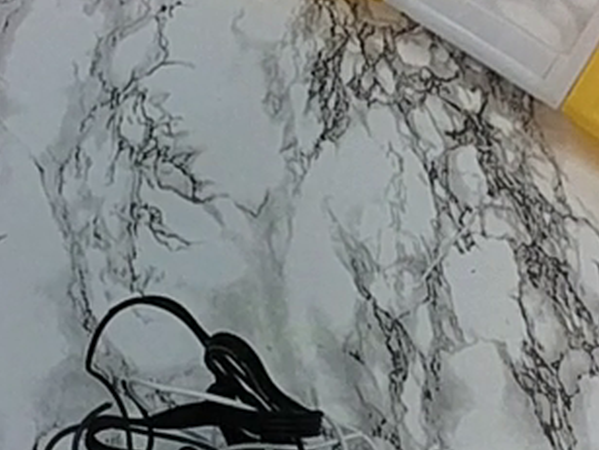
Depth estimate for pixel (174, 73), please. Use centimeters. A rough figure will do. Approximately 36 cm.
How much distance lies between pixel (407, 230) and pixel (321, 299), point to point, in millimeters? Approximately 59 mm.
